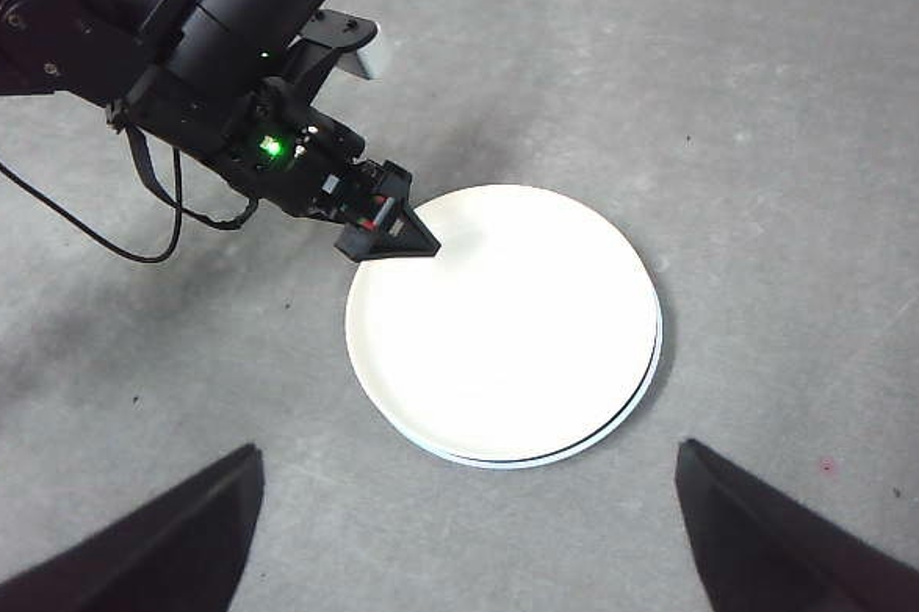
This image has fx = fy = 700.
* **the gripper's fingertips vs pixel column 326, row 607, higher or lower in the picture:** higher
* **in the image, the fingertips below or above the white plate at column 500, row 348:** below
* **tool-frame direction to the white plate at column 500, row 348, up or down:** down
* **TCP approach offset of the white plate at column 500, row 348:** 33 centimetres
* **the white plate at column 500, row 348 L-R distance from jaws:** 2 centimetres to the right
